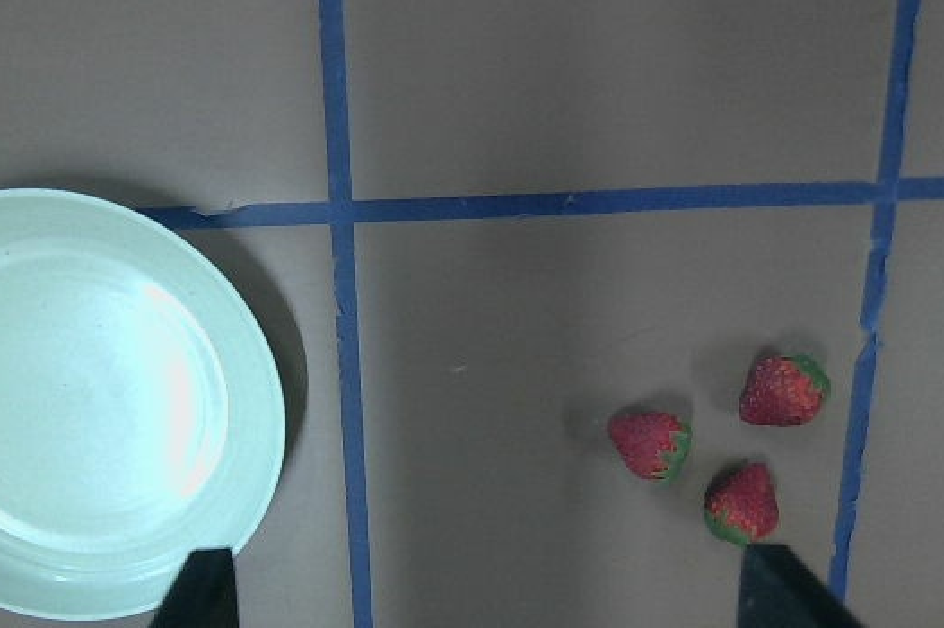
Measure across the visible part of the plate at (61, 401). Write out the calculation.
Real size ≈ 19.7 cm
Edges: (60, 192), (60, 618)
Size in pixels = 618 − 192 = 426 px
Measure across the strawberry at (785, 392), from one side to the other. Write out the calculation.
Real size ≈ 3.0 cm
Edges: (785, 357), (785, 426)
Size in pixels = 426 − 357 = 69 px
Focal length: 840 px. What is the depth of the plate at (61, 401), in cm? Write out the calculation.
Distance = focal length × real size / size in pixels = 840 × 19.7 / 426 = 38.8 cm
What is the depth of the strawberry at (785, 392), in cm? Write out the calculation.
Distance = focal length × real size / size in pixels = 840 × 3.0 / 69 = 36.5 cm
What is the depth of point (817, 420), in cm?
39.7
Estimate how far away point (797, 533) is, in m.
0.414
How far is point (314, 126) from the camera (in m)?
0.356
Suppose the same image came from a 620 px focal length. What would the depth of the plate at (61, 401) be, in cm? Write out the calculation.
Distance = focal length × real size / size in pixels = 620 × 19.7 / 426 = 28.7 cm
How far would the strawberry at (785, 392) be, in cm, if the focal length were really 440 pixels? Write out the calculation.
Distance = focal length × real size / size in pixels = 440 × 3.0 / 69 = 19.1 cm
